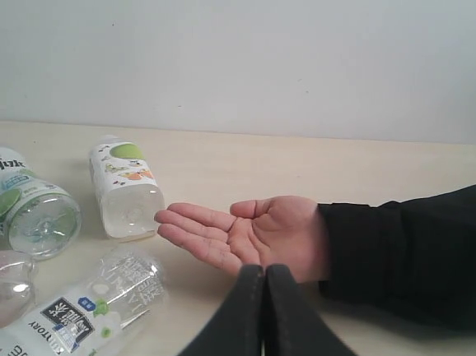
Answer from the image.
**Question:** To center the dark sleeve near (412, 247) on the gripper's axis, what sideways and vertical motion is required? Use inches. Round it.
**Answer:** 5 inches right, 3 inches down.

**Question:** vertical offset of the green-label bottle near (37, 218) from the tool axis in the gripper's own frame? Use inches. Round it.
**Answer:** 4 inches down.

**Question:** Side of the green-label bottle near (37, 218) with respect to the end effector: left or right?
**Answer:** Left.

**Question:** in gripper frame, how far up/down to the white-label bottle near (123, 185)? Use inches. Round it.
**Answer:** 3 inches down.

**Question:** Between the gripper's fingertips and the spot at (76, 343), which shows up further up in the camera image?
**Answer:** The gripper's fingertips.

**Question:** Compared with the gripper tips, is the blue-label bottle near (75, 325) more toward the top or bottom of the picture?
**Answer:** Bottom.

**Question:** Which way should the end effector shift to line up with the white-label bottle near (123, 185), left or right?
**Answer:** Left.

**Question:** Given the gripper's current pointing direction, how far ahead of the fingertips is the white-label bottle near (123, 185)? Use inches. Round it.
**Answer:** 11 inches.

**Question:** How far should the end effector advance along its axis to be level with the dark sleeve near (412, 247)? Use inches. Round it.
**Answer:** 7 inches.

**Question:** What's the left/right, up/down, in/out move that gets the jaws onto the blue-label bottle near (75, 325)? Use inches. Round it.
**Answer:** 5 inches left, 4 inches down, 5 inches forward.

